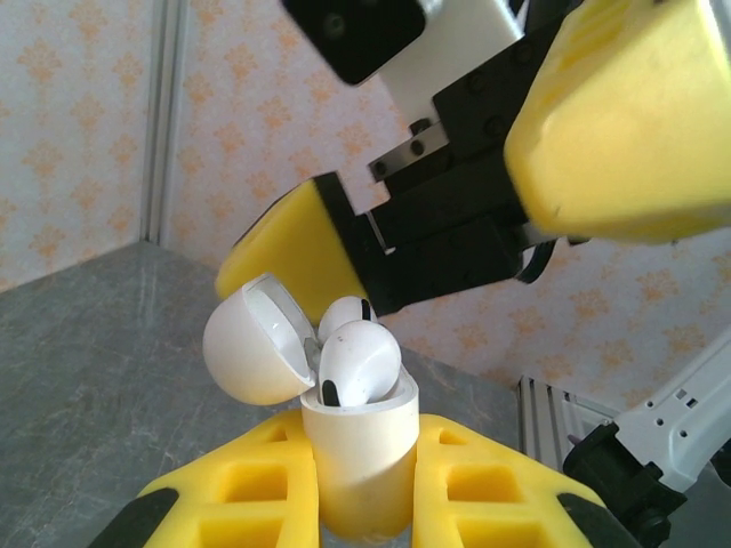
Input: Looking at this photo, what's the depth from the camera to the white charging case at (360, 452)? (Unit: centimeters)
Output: 7.1
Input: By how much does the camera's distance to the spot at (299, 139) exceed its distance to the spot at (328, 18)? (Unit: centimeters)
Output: 57.7
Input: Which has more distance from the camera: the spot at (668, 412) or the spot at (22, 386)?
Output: spot at (22, 386)
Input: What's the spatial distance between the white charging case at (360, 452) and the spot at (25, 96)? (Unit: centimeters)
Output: 69.2
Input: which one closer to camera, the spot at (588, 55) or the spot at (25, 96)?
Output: spot at (588, 55)
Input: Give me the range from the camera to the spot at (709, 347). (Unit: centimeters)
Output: 38.9
